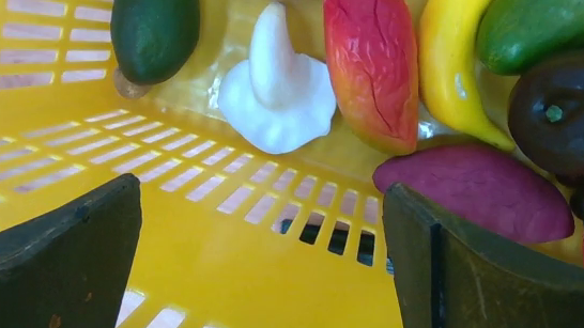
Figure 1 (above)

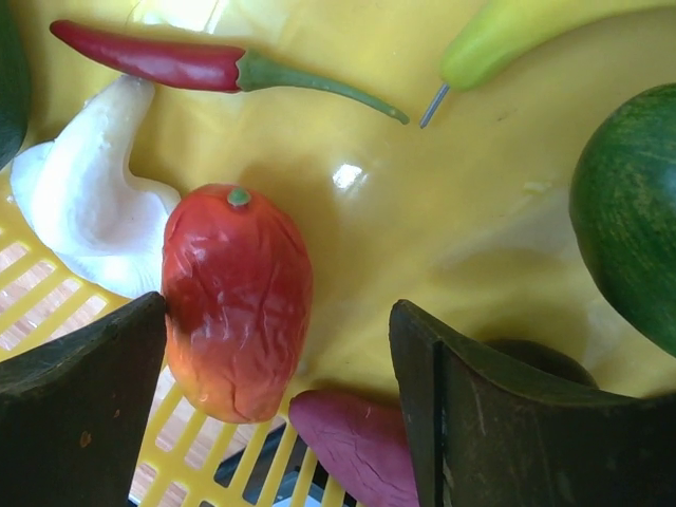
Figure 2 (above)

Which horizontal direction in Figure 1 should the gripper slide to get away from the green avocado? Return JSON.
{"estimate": "right"}

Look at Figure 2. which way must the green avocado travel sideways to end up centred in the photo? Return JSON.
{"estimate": "left"}

